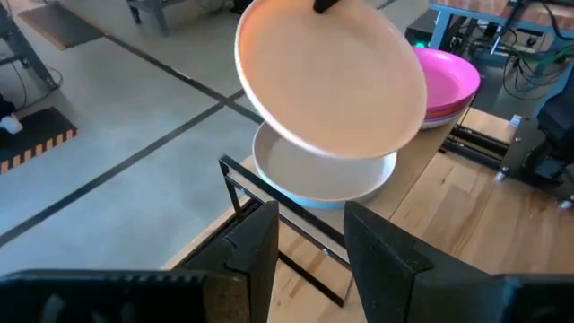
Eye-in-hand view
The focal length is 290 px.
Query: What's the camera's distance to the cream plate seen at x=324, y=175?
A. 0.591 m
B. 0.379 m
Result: B. 0.379 m
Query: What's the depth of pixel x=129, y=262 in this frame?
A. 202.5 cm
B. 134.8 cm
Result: B. 134.8 cm
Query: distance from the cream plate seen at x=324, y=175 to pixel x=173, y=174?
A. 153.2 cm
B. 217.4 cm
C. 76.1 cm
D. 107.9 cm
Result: A. 153.2 cm
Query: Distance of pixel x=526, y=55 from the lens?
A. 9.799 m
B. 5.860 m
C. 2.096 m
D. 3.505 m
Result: C. 2.096 m
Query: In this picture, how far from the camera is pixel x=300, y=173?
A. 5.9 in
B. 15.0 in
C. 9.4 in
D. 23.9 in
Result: B. 15.0 in
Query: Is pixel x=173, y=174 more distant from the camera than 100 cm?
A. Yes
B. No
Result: A. Yes
